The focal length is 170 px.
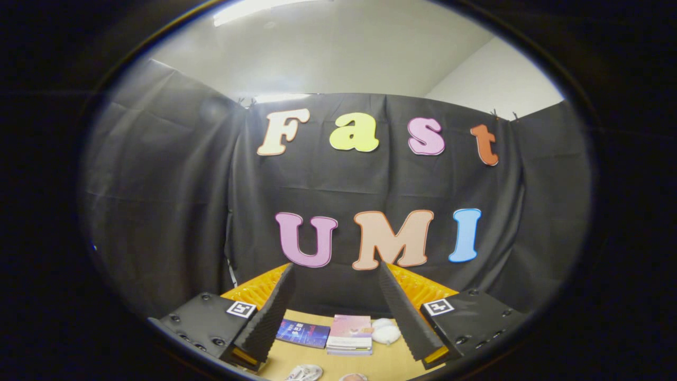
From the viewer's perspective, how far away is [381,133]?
75.6 cm

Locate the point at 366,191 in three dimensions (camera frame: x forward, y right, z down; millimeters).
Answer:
(743, 103, -28)

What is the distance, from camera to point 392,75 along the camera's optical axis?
4.658 ft

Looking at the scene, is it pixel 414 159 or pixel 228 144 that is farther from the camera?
pixel 228 144

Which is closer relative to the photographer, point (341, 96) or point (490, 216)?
point (490, 216)

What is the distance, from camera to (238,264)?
0.819 m

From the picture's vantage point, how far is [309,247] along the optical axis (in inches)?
30.48

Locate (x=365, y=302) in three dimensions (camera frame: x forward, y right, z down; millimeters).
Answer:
(704, 113, 594)

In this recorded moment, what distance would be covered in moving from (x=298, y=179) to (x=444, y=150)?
28.25 inches

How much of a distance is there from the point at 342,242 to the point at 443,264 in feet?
1.622

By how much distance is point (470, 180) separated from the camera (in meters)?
0.654

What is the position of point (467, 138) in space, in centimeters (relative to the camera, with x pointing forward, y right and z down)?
(67.2, 64.0, -34.4)

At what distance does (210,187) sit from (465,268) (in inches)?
55.29

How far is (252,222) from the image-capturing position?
83.3 centimetres

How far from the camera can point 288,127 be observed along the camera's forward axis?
846mm

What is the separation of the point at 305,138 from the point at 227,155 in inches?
19.81

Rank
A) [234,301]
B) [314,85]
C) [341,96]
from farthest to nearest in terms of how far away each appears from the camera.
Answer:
[314,85], [341,96], [234,301]

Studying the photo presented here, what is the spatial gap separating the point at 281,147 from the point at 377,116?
526 mm

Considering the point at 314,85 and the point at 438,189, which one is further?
the point at 314,85

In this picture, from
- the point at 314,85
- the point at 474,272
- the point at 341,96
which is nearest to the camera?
the point at 474,272

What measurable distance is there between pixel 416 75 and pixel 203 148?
7.061ft

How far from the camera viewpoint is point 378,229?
2.353 feet

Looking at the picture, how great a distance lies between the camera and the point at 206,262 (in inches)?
25.03
